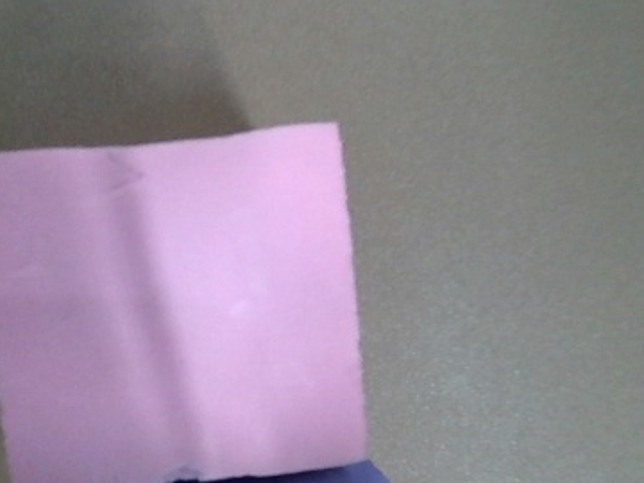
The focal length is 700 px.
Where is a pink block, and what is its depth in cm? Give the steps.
Location: (170, 281)
Edges: (149, 144), (191, 478)
Size in pixels = sqrt((191 - 149)**2 + (478 - 144)**2) = 337 px
Real size ~ 5.7 cm
Distance = focal length * real size / size in pixels = 700 * 5.7 / 337 = 11.8 cm
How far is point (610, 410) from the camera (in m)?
0.18
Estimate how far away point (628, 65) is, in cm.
17.2
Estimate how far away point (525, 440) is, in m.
0.18
